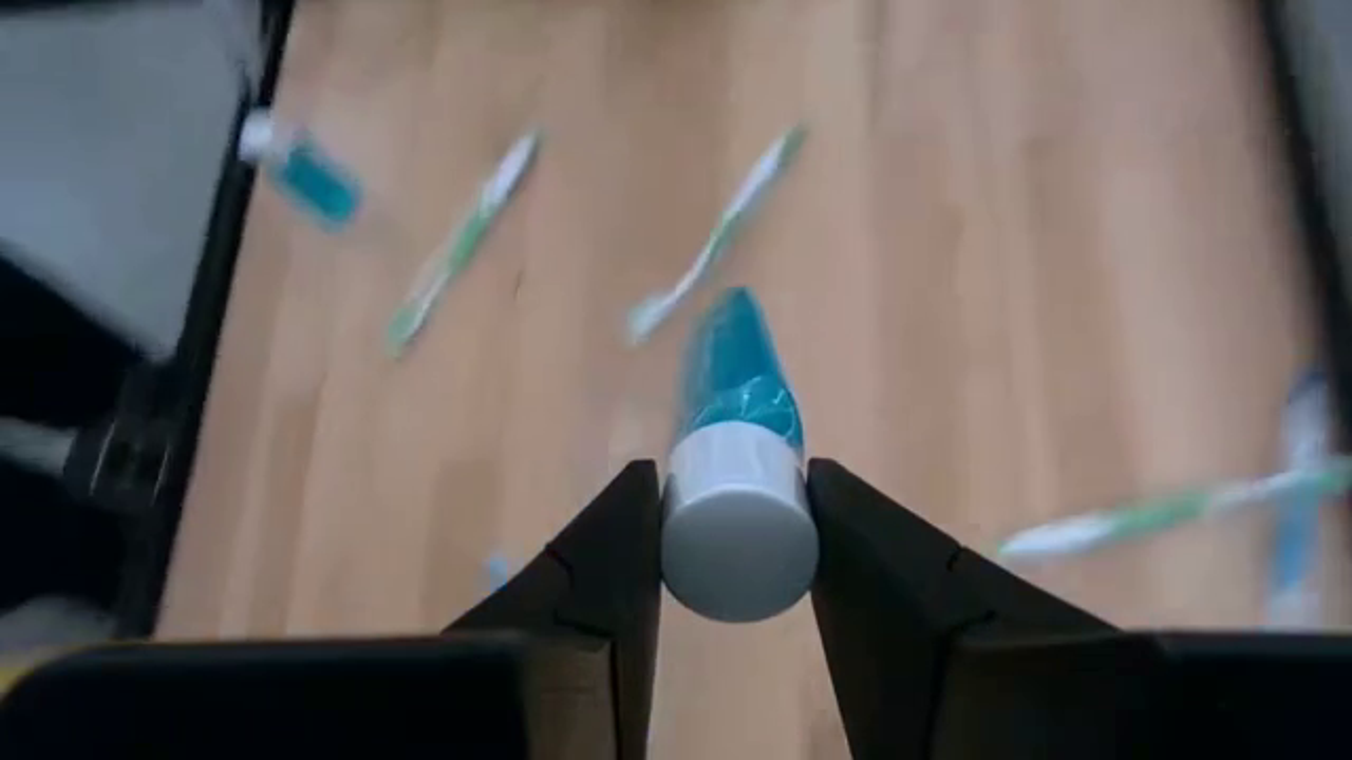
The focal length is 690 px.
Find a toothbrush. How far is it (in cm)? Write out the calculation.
Position in the image: (660, 305)
Endpoints: (630, 337), (803, 132)
Apparent span = √((803 − 630)² + (337 − 132)²) = 268 px
True span ≈ 18.6 cm
Depth = focal length × true span ÷ apparent span = 690 × 18.6 ÷ 268 = 47.9 cm
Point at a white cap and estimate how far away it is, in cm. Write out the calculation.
Position in the image: (740, 530)
Endpoints: (740, 423), (740, 621)
Apparent span = 621 − 423 = 198 px
True span ≈ 2.8 cm
Depth = focal length × true span ÷ apparent span = 690 × 2.8 ÷ 198 = 9.8 cm
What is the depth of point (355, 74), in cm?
55.6
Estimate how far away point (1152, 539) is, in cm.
37.2
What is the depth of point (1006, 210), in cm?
43.6
